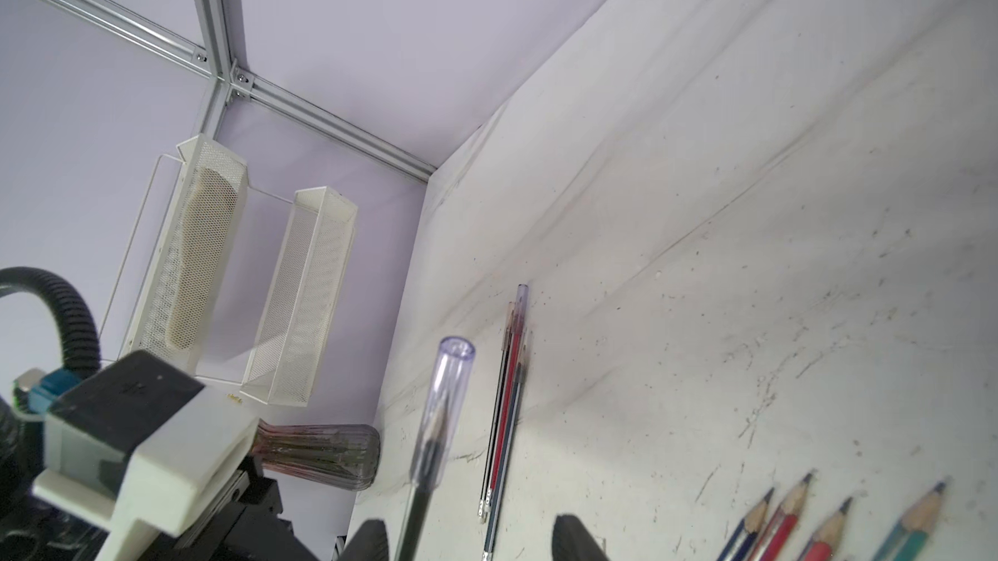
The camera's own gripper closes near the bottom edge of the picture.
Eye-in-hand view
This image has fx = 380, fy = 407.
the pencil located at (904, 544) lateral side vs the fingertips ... right
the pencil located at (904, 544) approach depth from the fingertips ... 0.9 inches
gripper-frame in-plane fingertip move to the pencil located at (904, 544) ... 5.9 inches to the right / 1.3 inches down
